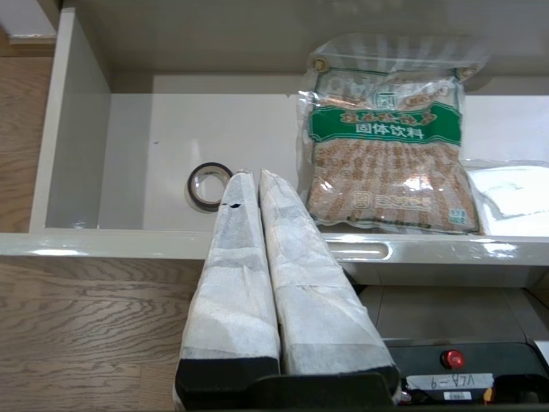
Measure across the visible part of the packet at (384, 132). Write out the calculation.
True span ≈ 20.7 cm
Opposite edges: (299, 129), (461, 135)
Span in the image = √((461 − 299)² + (135 − 129)²) = 162 px
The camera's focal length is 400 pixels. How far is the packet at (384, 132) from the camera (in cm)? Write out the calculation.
Distance from the camera = focal length × true span ÷ span in the image = 400 × 20.7 ÷ 162 = 51.1 cm
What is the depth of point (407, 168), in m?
0.490
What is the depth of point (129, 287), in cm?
93.8
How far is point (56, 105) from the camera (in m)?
0.431
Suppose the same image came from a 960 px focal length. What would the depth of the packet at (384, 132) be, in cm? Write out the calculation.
Distance from the camera = focal length × true span ÷ span in the image = 960 × 20.7 ÷ 162 = 122.7 cm
